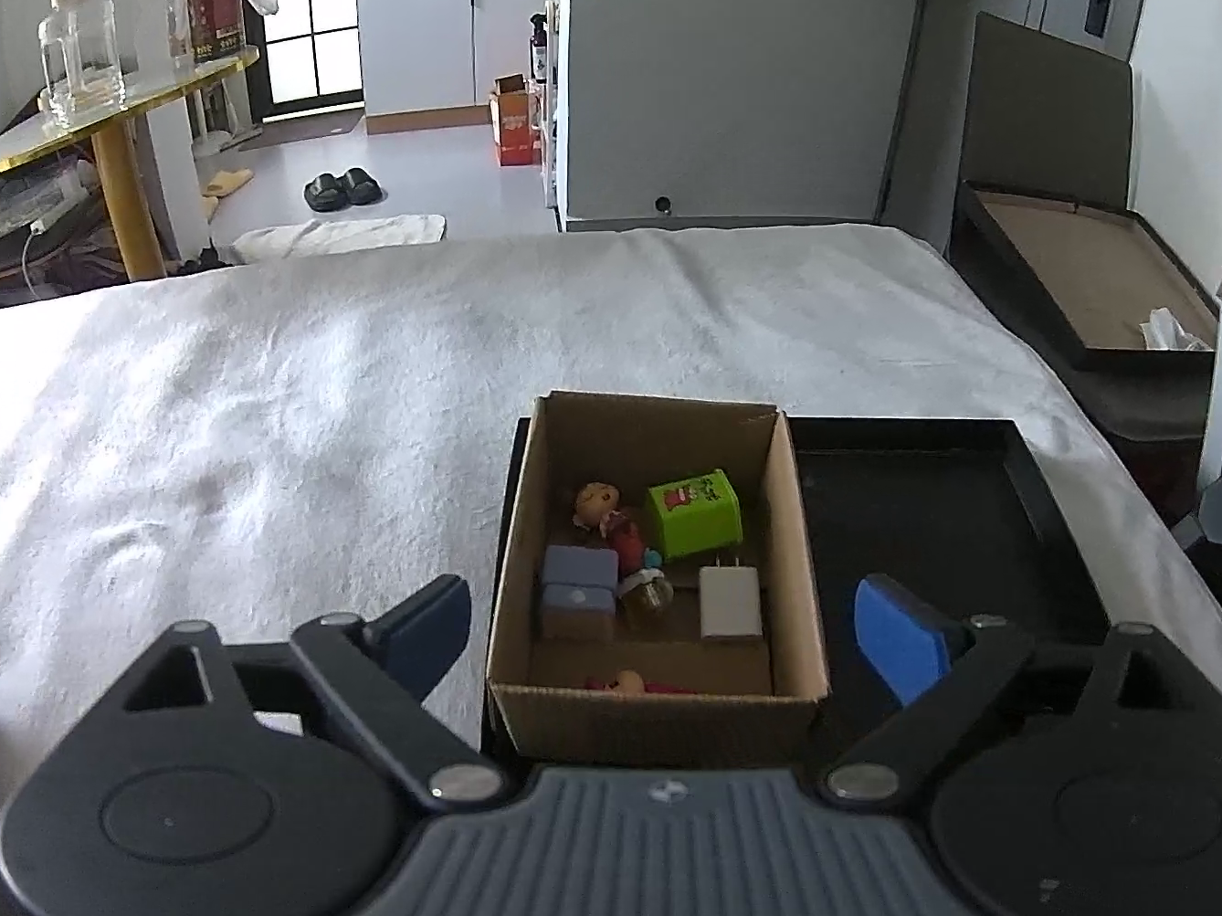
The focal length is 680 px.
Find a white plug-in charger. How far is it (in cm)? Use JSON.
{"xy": [729, 604], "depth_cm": 38.0}
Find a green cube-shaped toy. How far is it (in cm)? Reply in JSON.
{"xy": [695, 512], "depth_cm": 39.4}
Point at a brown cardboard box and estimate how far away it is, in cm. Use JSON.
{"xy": [795, 544], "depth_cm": 34.4}
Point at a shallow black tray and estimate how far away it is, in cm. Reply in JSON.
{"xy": [1028, 471], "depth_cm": 48.6}
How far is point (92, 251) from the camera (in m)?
1.07
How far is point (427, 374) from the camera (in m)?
0.58
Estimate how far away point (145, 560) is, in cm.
38.8
